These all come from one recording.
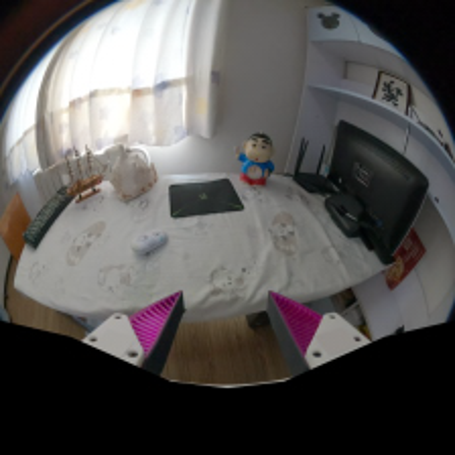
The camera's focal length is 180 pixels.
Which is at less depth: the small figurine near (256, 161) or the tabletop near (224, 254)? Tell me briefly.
I'd say the tabletop.

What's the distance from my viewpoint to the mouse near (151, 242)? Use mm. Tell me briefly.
Somewhere near 431 millimeters.

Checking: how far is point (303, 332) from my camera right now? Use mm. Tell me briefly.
Roughly 85 millimeters from the viewpoint.

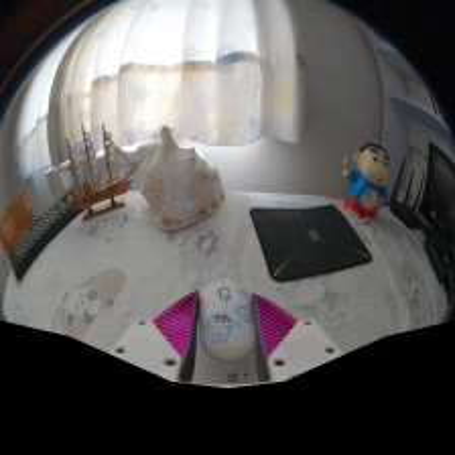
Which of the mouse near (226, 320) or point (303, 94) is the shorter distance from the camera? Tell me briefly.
The mouse near (226, 320) is closer to the camera.

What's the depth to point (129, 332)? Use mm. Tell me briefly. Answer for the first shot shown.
I'd estimate 77 millimeters.

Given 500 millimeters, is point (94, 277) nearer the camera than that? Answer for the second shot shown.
yes

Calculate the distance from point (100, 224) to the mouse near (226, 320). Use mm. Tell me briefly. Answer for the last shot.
Around 384 millimeters, point to point.

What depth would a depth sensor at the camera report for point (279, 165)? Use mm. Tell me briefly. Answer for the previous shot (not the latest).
Somewhere near 1045 millimeters.

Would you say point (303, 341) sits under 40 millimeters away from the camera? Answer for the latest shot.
no

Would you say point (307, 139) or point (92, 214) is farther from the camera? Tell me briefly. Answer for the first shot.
Point (307, 139) is further.

